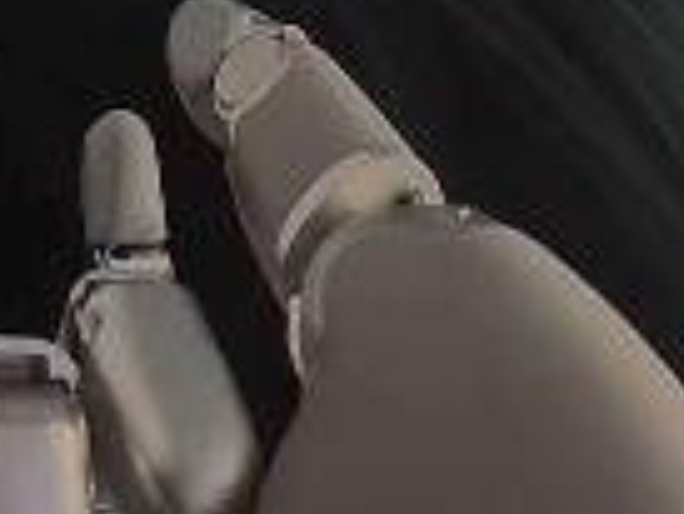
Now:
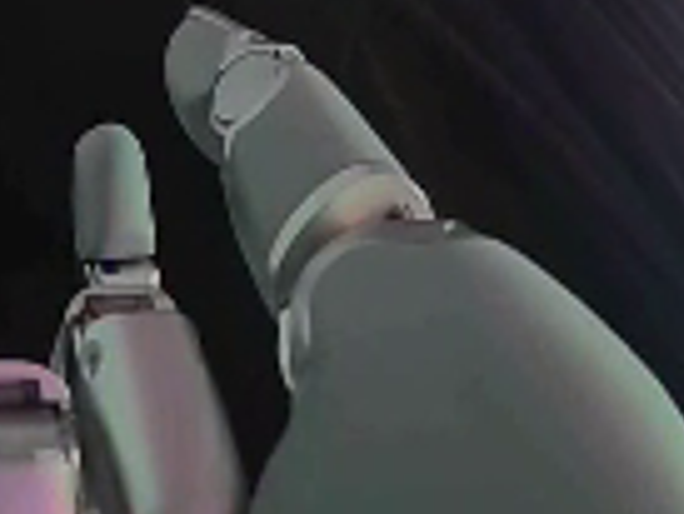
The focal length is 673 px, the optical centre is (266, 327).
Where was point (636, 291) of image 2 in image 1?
[618, 221]
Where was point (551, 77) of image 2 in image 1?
[525, 12]
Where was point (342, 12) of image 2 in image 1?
out of view
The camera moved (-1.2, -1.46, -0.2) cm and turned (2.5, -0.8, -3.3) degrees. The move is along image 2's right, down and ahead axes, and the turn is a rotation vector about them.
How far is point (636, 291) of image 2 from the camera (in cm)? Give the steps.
Same point in image 1: (618, 221)
Lens distortion: too large to triangulate
Depth ≈ 107.8 cm
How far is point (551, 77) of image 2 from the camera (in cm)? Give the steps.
Same point in image 1: (525, 12)
Lens distortion: too large to triangulate
Depth ≈ 121.8 cm
